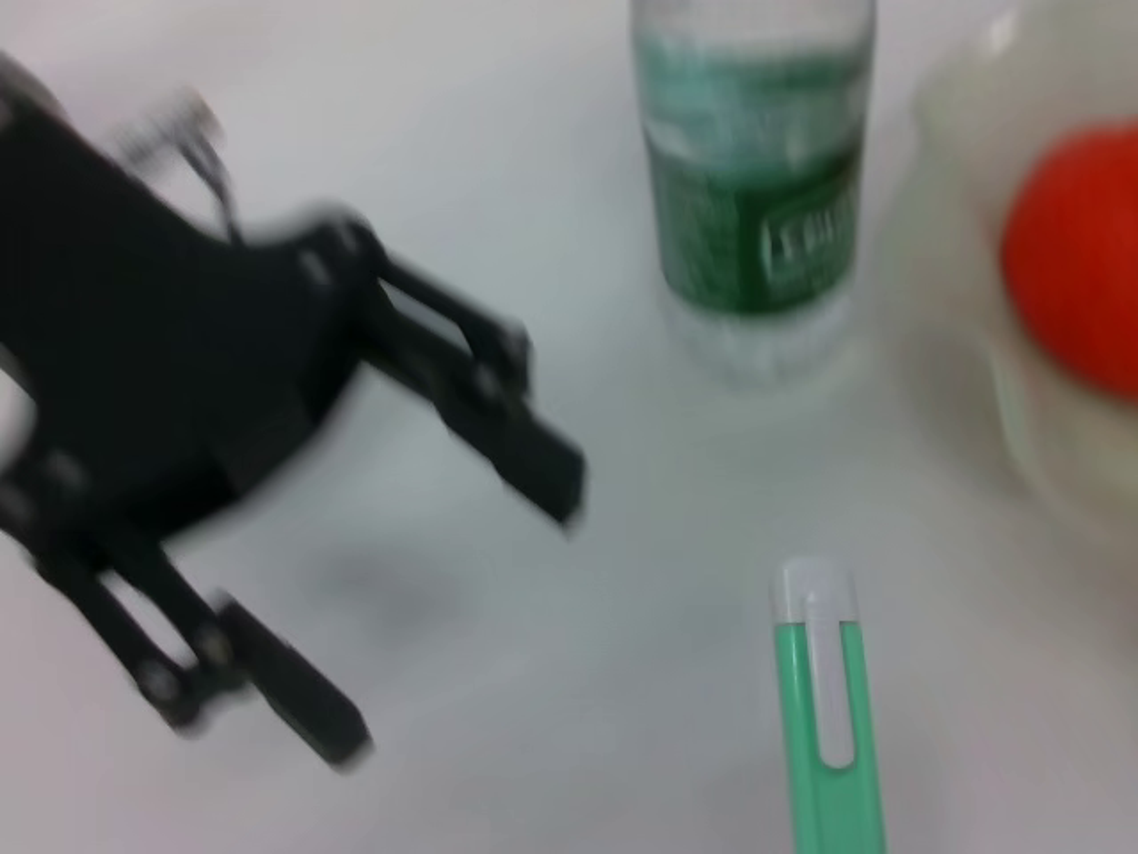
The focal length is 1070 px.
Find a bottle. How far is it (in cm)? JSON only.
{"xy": [753, 84], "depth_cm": 24.9}
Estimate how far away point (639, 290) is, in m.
0.359
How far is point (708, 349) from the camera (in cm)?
33.0
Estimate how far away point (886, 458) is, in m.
0.309
